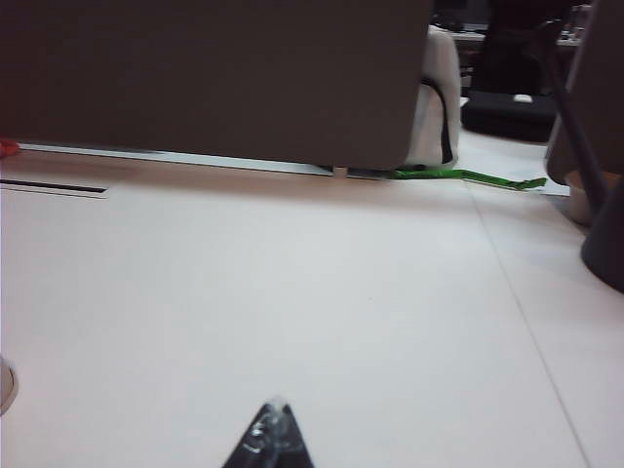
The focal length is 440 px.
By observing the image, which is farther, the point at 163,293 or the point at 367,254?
the point at 367,254

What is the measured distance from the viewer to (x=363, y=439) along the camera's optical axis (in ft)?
0.965

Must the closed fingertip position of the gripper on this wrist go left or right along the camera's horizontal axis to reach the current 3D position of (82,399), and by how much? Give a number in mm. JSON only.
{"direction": "left", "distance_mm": 156}

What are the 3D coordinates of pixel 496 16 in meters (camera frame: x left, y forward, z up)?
(-1.038, 2.582, 1.255)

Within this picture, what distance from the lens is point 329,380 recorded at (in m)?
0.337

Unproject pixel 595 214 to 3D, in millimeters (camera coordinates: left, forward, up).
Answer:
(-329, 528, 22)

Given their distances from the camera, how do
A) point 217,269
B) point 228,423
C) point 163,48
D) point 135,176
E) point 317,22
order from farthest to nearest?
point 135,176
point 163,48
point 317,22
point 217,269
point 228,423

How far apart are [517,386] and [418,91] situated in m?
0.420

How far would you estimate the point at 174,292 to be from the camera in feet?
1.396

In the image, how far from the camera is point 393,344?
374mm

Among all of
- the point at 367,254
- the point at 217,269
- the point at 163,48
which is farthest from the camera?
the point at 163,48

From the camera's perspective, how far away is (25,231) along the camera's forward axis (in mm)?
515

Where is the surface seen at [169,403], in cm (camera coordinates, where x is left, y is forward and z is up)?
(10.4, 31.3, -12.0)

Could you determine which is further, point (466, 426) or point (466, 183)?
point (466, 183)

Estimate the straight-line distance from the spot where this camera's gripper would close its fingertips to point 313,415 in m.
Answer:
0.231

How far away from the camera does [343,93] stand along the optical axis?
628 millimetres

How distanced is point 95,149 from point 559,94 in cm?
71.3

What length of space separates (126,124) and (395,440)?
24.21 inches

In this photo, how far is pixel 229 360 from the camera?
0.351 meters

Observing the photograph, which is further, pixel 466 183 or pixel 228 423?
pixel 466 183

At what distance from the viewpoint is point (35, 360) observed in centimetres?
34.3

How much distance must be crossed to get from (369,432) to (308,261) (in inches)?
8.47

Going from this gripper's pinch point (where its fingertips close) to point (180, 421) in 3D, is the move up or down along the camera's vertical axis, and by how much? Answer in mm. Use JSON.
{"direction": "down", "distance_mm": 90}

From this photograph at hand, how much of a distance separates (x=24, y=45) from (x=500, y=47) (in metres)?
2.625

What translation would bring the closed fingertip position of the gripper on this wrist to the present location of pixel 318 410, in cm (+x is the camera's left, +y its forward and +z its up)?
(-0.9, 21.7, -8.8)

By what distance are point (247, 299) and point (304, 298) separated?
5.5 cm

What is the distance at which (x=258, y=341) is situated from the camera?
14.59 inches
